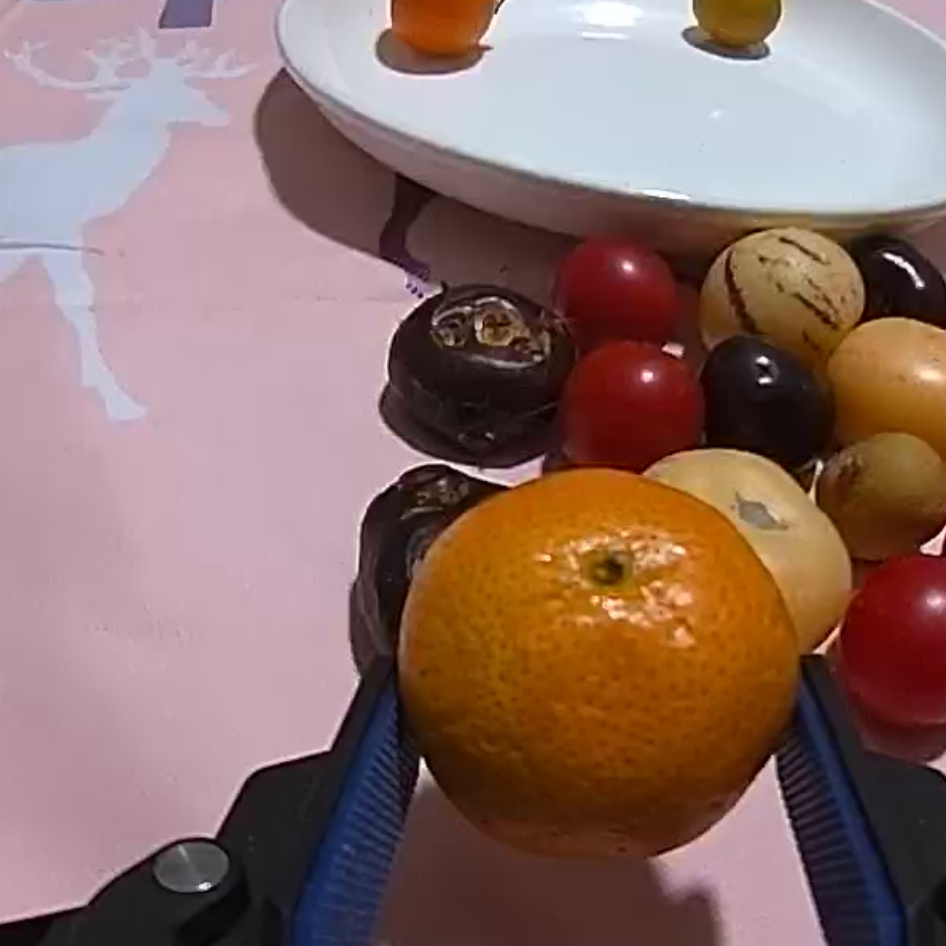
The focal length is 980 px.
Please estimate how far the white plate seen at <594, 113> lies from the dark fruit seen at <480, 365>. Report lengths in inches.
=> 6.2
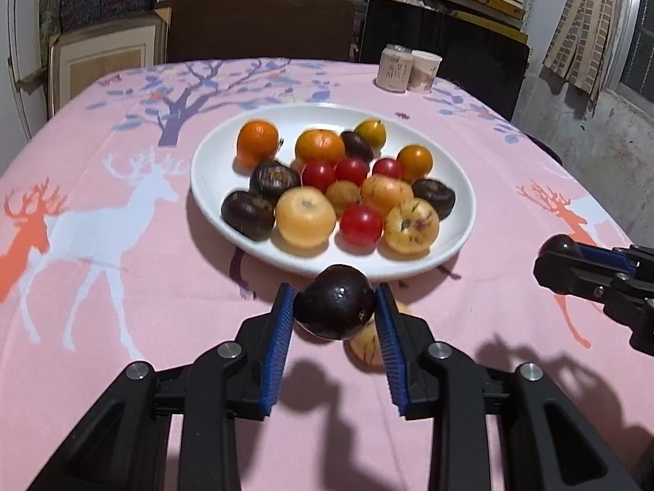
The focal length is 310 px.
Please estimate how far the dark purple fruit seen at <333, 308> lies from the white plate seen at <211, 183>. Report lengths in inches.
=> 7.1
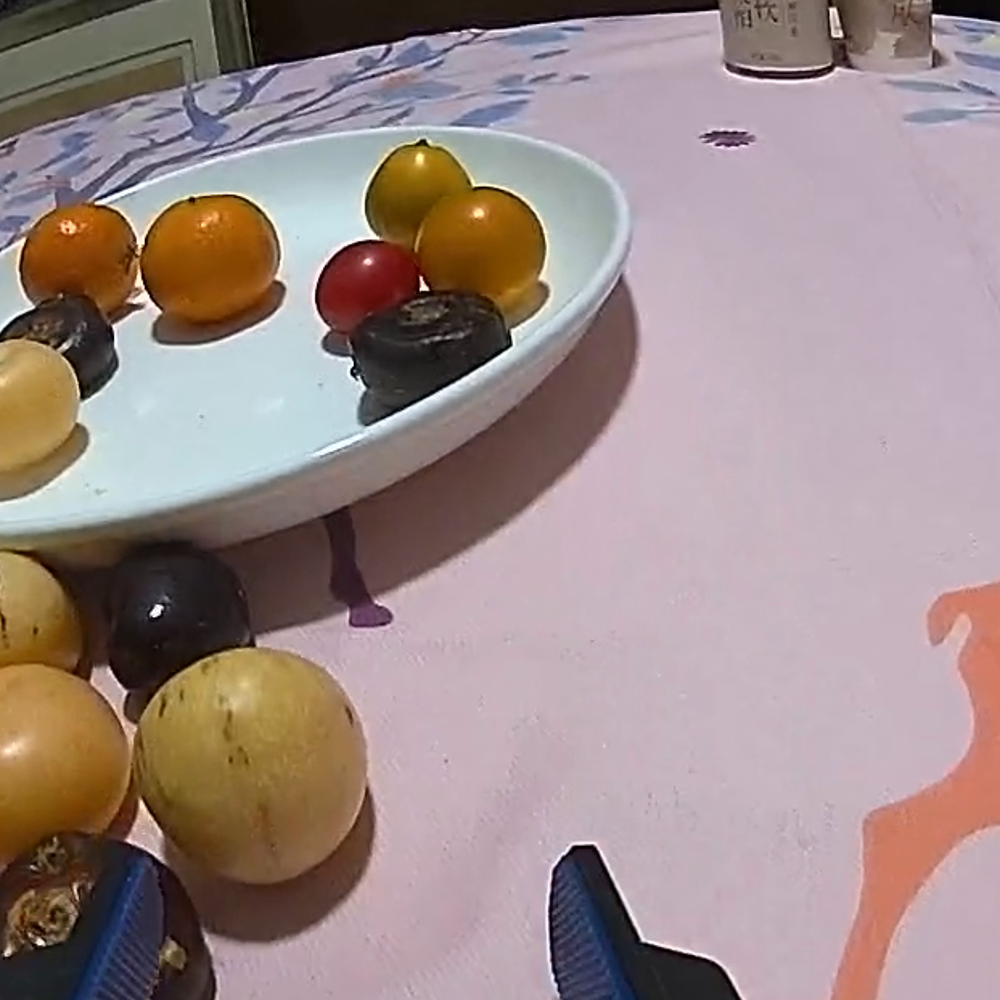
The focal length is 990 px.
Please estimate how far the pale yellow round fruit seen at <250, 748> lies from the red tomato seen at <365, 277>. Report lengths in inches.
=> 6.8
